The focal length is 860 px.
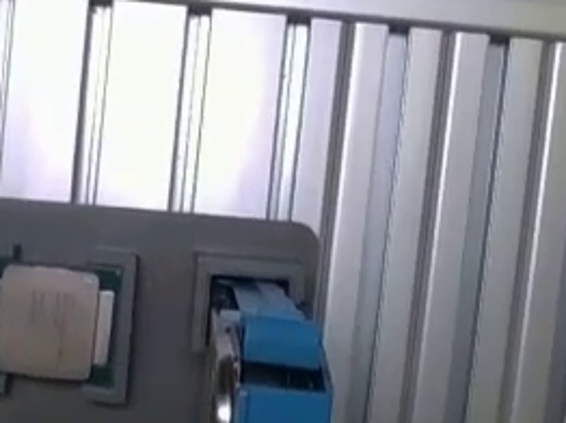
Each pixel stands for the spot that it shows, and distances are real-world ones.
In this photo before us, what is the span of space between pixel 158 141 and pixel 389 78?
0.309 ft

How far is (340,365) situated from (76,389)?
10.4 centimetres

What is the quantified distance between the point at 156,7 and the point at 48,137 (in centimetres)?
6.6

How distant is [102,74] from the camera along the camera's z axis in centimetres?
33.2

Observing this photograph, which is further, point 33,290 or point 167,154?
point 167,154

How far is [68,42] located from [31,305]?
0.341 feet

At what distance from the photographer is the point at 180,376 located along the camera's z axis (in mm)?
328

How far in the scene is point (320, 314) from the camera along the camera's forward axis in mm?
343

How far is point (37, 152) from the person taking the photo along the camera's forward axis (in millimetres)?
329

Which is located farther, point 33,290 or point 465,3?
point 465,3

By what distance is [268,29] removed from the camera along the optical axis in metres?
0.339

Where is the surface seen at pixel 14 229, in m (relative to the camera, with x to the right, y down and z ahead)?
(-0.104, 0.007, 0.320)

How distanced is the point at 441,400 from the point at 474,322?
3.4 centimetres

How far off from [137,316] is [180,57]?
103 millimetres

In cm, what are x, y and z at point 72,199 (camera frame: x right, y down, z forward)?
(-8.4, -0.5, 33.2)

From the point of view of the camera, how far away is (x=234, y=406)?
0.189 metres

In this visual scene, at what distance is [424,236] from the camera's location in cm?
34.9

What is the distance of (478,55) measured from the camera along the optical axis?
348 mm

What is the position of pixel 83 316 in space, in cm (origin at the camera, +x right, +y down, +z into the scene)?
(-7.5, 3.9, 31.2)

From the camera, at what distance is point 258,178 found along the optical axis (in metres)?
0.339
